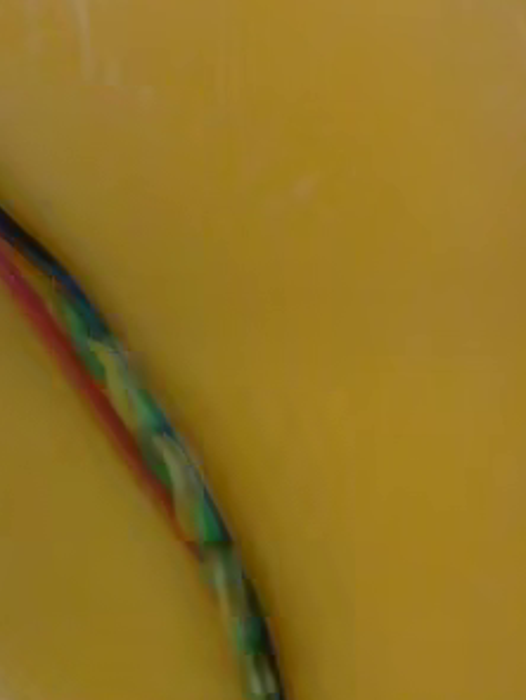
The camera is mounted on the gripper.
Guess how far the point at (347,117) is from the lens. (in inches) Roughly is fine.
It's 3 in away.
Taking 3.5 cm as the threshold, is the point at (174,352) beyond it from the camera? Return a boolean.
true
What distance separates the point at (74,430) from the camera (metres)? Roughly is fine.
Looks like 0.09 m.
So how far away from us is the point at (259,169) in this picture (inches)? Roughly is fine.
About 3 in.
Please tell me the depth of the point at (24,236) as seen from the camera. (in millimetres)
Around 82 mm.
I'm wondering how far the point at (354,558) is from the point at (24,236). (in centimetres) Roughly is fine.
roughly 4 cm
